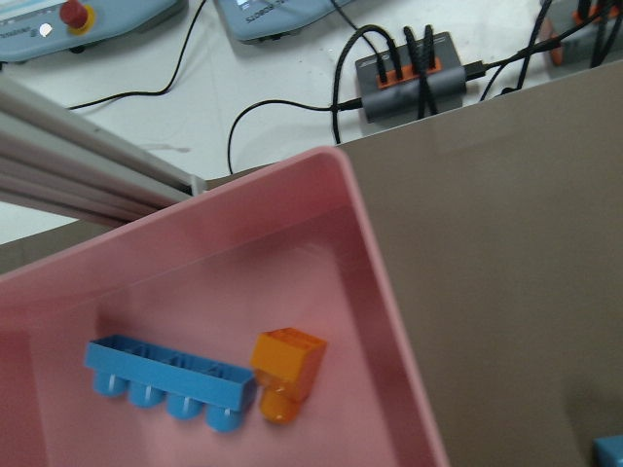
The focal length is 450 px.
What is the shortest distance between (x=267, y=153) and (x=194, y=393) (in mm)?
259

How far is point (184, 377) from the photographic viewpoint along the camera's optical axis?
0.312m

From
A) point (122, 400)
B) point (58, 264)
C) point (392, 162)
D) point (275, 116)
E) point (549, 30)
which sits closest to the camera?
point (58, 264)

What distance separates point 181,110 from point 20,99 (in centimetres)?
32.7

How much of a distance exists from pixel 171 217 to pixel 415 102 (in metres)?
0.261

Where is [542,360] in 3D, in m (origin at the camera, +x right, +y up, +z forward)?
(0.148, -0.083, 0.289)

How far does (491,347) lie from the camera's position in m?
0.297

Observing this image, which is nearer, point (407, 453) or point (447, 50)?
point (407, 453)

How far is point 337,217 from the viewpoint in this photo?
1.094 feet

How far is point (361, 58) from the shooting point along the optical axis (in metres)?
0.449

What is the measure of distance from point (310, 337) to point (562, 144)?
0.217m

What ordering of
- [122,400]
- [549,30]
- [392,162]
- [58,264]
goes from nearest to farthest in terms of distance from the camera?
1. [58,264]
2. [392,162]
3. [122,400]
4. [549,30]

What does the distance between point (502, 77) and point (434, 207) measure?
0.185 metres

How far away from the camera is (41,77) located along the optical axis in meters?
0.574

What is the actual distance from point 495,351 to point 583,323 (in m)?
0.057

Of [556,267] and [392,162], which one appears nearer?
[556,267]

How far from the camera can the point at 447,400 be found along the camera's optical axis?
0.979 ft

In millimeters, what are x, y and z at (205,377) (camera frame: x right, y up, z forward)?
(-73, -99, 307)

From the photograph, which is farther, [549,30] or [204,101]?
[204,101]

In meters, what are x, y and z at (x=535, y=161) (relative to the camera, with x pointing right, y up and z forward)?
(0.153, 0.048, 0.308)

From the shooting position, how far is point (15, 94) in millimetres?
194

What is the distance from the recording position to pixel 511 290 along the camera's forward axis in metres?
0.299

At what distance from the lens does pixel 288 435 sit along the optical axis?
321 mm
